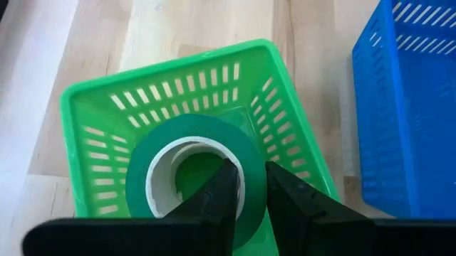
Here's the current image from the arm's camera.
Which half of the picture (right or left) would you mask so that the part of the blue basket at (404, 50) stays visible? left
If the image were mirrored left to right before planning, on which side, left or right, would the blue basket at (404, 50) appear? left
